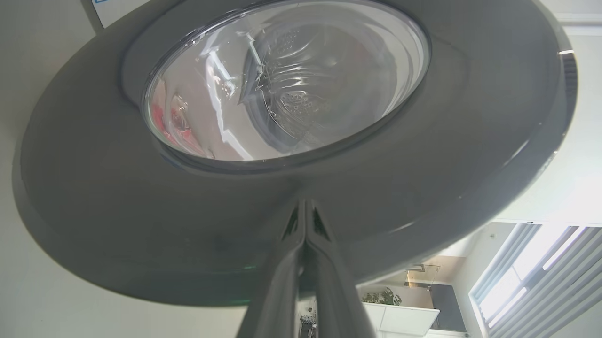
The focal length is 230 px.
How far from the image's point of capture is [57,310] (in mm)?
383

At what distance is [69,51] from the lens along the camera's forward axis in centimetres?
41.3

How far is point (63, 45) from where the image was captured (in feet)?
1.31

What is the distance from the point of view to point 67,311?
39.4 cm

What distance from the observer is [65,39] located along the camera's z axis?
401 millimetres

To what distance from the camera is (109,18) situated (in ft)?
1.39

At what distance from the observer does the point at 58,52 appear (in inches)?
15.50

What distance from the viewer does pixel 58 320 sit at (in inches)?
15.01
